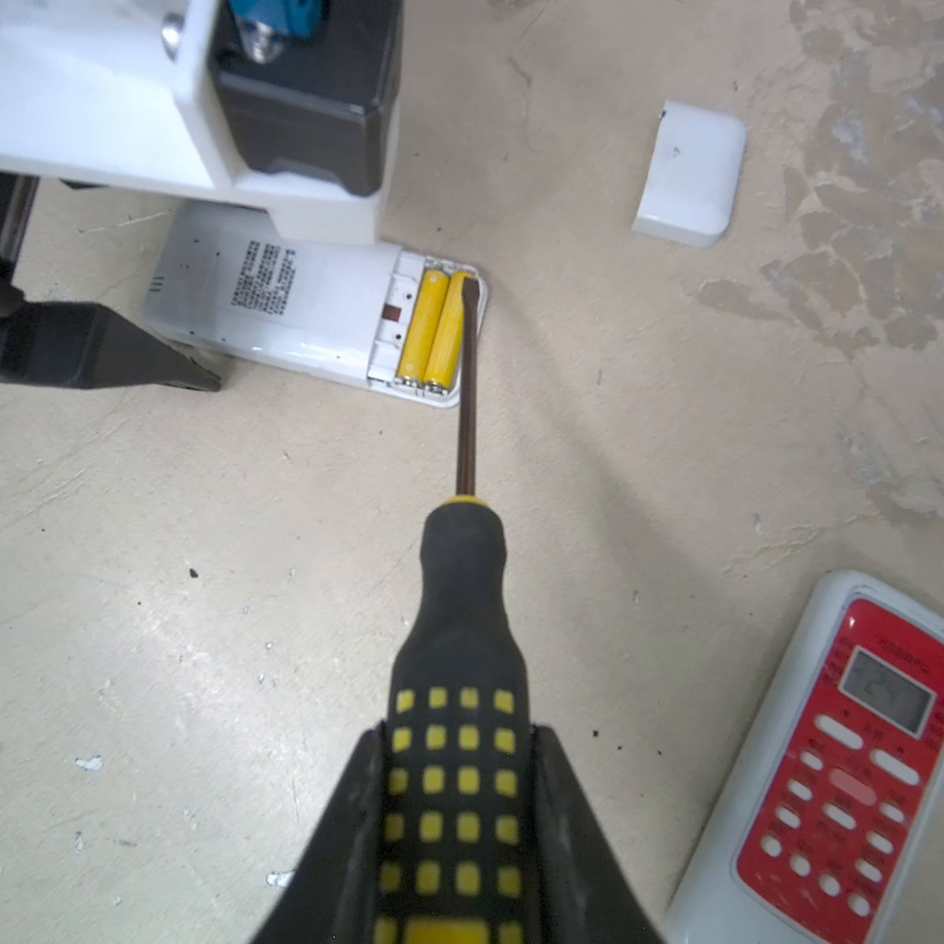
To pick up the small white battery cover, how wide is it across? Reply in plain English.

The true width of the small white battery cover is 3.6 centimetres.

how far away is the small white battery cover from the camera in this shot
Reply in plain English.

In camera coordinates, the small white battery cover has a depth of 21.3 centimetres.

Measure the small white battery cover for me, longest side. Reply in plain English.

The longest visible dimension of the small white battery cover is 5.3 centimetres.

